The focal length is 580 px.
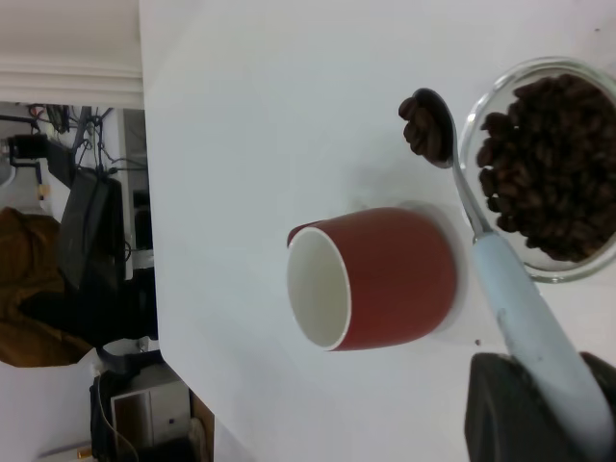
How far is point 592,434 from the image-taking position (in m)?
0.111

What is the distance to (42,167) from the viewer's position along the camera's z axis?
8.217 ft

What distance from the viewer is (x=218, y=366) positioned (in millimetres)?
769

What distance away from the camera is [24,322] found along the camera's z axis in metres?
2.372

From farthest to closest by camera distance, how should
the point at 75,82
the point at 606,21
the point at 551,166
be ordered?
the point at 75,82
the point at 606,21
the point at 551,166

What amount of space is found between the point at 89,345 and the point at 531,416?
260.1 cm

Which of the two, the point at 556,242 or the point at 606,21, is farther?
the point at 606,21

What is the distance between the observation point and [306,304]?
39.9cm

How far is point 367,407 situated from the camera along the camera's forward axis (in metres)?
0.489

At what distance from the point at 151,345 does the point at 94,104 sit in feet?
5.739

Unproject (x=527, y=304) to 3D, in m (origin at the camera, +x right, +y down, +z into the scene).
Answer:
(0.044, 0.013, 0.115)

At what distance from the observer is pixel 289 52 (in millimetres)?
528

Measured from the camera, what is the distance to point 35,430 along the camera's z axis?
3.201 metres

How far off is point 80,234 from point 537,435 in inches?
59.48

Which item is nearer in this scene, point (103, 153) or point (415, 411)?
point (415, 411)

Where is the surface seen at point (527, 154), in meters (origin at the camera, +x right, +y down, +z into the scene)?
(0.093, -0.034, 0.244)

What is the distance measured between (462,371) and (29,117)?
235.5 centimetres
